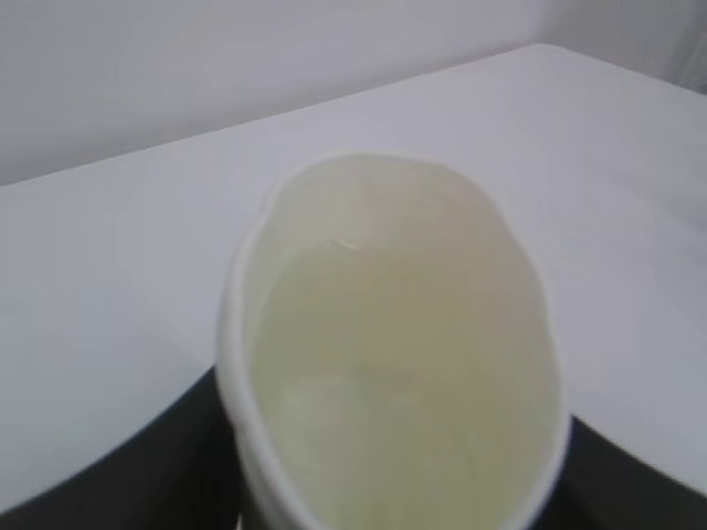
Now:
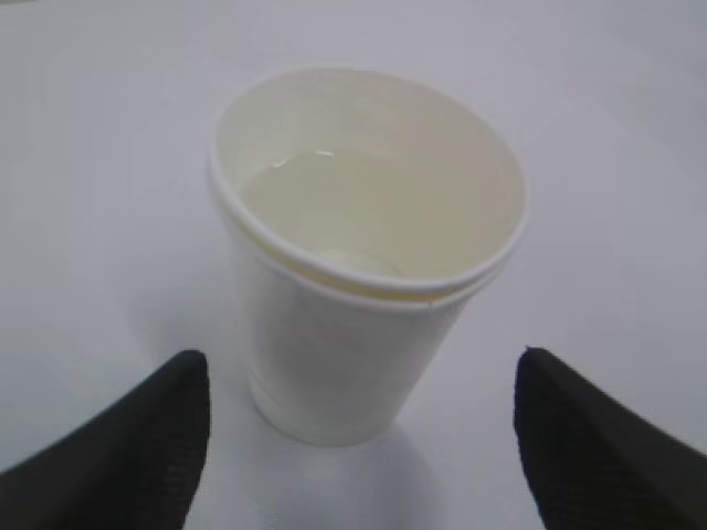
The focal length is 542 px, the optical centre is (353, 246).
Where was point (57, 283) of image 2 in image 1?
out of view
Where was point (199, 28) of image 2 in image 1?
[147, 214]
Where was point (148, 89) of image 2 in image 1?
[100, 314]
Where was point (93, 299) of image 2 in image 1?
out of view
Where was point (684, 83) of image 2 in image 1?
[646, 210]
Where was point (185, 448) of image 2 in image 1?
on the gripper
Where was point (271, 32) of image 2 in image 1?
[229, 208]
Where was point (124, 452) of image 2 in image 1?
on the gripper
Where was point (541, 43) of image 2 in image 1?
[503, 182]
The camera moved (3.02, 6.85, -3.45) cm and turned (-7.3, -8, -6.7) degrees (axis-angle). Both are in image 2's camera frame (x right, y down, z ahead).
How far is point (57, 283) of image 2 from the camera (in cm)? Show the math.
Same point in image 1: out of view, so can't triangulate
Estimated depth ≈ 19.2 cm
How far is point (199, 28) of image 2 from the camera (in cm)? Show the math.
Same point in image 1: (147, 214)
Lens distortion: small
With the camera's turn undone = (147, 214) rotated by (7.3, 8, 6.7) degrees = (236, 128)
Disparity in y = 128 - 28 = 100 px
Pixels from centre = 128 - 246 = -118 px
Depth = (focal length × move down - pixels from centre × move ahead) / disparity = (542 × 6.85 - (-118) × (-3.45)) / 100 = (3712.7 - 407.1) / 100 = 3305.6 / 100 = 33.1 cm
